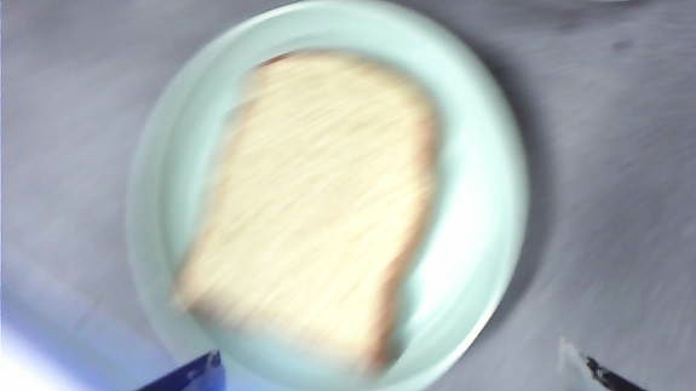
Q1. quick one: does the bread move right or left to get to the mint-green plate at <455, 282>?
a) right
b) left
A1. a

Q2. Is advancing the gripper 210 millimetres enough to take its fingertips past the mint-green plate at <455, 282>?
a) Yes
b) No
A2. a

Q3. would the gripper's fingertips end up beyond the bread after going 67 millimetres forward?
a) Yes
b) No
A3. b

